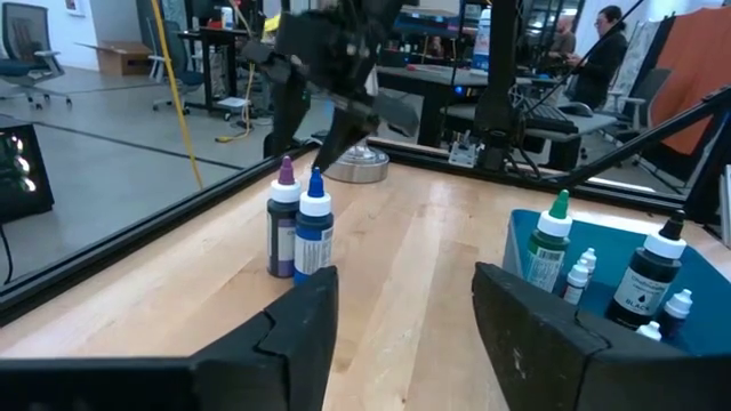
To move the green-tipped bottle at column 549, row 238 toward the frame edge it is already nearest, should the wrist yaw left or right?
left

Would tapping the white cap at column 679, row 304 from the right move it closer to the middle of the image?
yes

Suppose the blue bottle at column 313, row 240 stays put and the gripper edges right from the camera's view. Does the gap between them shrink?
no

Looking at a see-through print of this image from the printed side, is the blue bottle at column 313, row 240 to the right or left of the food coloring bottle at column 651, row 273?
left

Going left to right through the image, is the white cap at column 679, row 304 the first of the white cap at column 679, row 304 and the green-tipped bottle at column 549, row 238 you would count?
no

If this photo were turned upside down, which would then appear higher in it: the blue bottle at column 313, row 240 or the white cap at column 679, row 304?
the white cap

